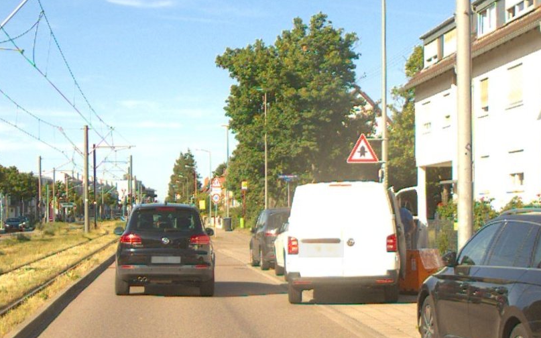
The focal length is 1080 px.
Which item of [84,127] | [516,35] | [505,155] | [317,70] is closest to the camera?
[516,35]

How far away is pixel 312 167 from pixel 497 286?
60049 mm

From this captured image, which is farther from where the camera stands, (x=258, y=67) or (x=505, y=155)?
(x=258, y=67)

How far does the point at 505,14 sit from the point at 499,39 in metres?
1.87

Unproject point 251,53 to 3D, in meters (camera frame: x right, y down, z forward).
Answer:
(-1.20, -6.79, 67.20)

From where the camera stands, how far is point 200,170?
69.6 m

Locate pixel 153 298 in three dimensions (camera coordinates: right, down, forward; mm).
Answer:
(-2079, 2177, 18999)

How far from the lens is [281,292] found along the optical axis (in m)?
20.6

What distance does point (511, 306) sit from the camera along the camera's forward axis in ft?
27.7

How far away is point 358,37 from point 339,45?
1267 millimetres

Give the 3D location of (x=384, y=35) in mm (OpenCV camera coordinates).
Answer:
(3017, -3387, 29462)

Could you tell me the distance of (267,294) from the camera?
20.4m

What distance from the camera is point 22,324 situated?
13248 mm

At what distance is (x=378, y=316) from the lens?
15.5 metres

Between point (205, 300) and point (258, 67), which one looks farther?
point (258, 67)

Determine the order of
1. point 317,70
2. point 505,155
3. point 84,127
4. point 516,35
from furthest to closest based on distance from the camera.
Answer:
point 84,127, point 317,70, point 505,155, point 516,35

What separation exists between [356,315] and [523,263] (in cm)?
710

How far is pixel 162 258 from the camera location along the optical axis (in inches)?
746

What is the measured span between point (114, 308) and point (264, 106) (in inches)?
2049

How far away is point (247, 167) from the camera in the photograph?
68778 millimetres

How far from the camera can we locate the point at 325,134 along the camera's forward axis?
216 feet

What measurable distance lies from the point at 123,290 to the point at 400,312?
18.4ft

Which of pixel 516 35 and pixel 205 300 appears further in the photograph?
pixel 516 35
